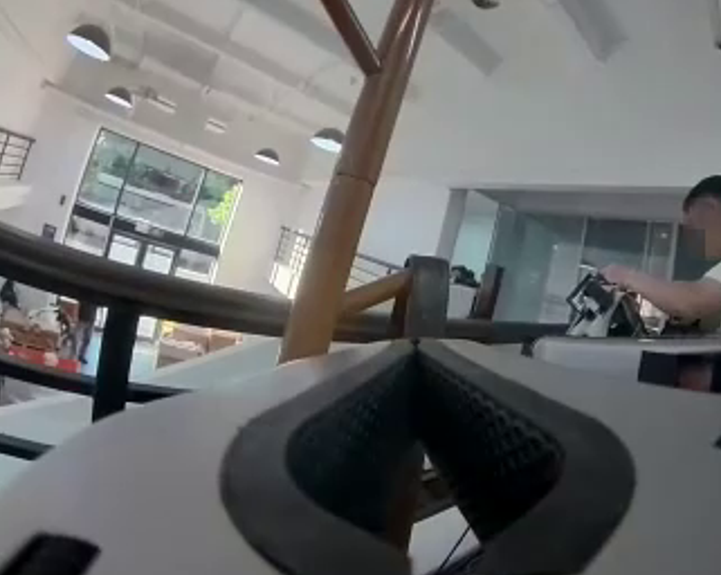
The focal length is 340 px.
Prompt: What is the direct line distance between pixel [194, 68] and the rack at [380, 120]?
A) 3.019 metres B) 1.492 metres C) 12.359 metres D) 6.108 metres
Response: D

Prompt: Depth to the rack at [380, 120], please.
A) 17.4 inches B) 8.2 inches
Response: B

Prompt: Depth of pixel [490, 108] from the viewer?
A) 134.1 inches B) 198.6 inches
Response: A

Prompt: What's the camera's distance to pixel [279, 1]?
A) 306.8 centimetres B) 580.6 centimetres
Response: A

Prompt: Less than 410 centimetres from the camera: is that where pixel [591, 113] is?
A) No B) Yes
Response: B

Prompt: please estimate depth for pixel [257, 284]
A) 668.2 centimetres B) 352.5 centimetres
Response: A

